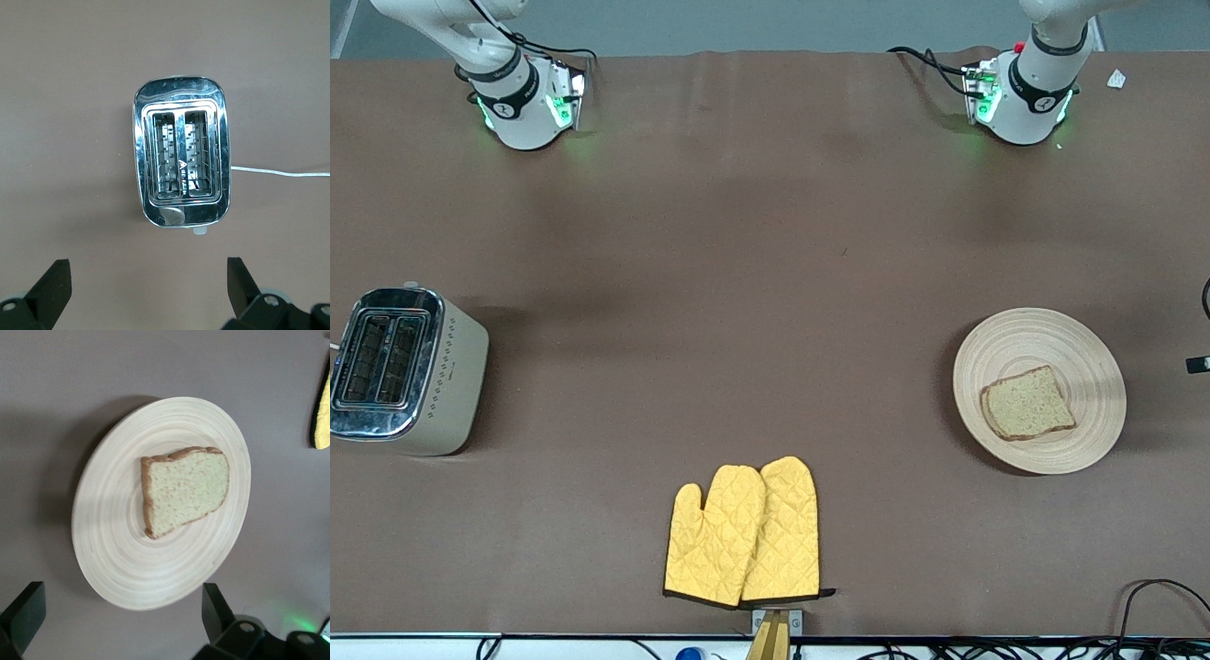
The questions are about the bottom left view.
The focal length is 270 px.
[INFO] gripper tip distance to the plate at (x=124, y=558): 0.21 m.
